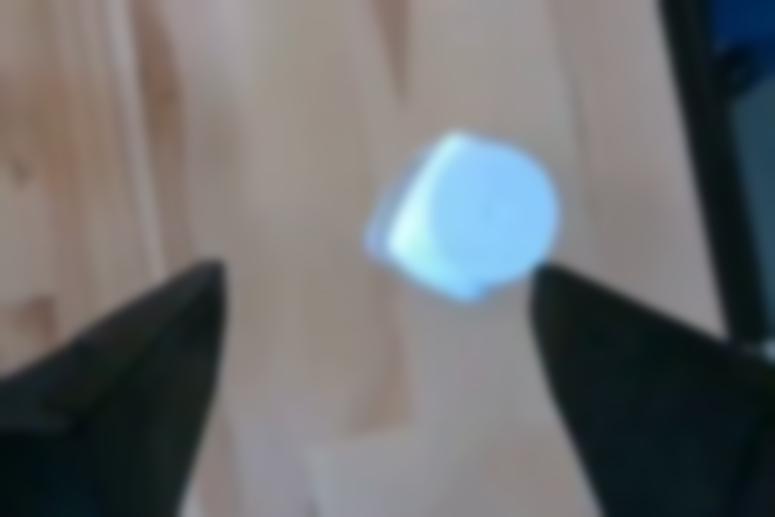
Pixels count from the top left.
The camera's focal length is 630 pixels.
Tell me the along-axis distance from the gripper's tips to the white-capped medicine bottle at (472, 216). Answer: ~6.2 cm.
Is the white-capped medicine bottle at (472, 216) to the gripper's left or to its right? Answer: Right.
